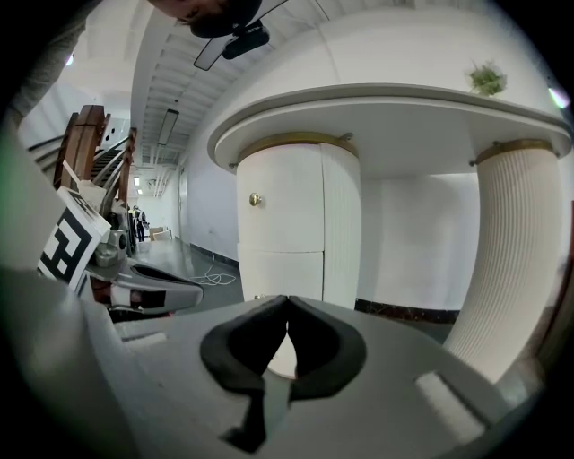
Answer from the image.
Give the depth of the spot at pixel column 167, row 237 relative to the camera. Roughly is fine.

4236 millimeters

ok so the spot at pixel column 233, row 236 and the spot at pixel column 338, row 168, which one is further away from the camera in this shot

the spot at pixel column 233, row 236

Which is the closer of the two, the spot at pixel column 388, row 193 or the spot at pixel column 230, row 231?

the spot at pixel column 388, row 193

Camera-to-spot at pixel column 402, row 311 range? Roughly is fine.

540 millimeters

